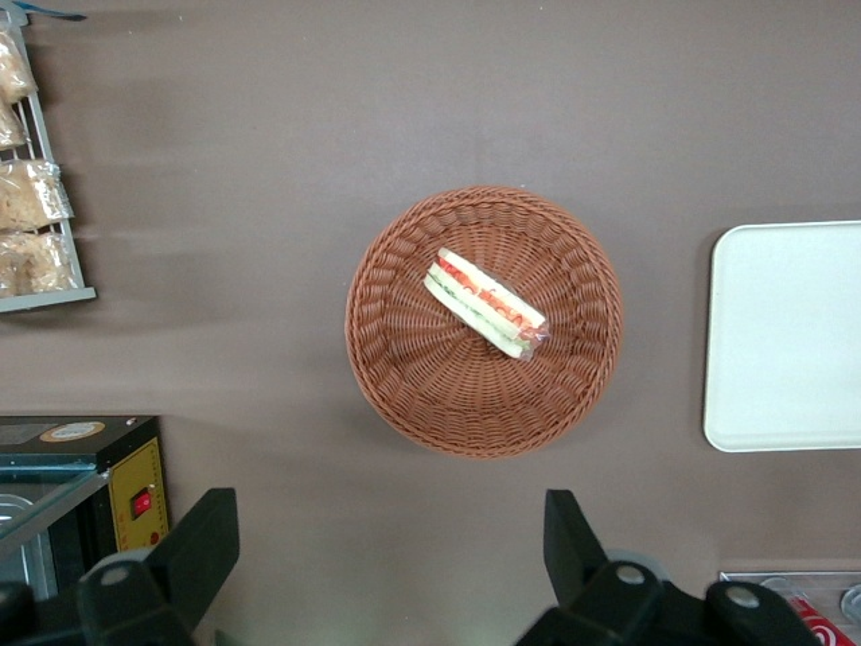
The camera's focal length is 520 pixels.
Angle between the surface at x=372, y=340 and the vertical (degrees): 35
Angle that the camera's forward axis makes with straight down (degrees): 10
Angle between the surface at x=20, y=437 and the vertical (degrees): 1
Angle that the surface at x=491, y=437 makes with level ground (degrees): 57
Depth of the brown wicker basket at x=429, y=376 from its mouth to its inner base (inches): 1.9
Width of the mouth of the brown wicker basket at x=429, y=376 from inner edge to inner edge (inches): 10.8
